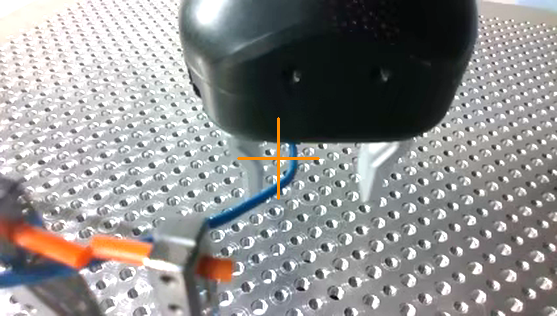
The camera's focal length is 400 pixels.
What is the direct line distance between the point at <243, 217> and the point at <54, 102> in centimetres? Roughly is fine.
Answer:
22
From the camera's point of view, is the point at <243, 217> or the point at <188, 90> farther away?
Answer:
point at <188, 90>
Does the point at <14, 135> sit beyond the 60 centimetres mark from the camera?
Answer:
No.
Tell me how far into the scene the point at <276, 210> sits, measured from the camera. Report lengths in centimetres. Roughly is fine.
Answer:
28
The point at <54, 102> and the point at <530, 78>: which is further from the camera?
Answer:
point at <530, 78>
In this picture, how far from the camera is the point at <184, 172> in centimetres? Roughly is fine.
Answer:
30
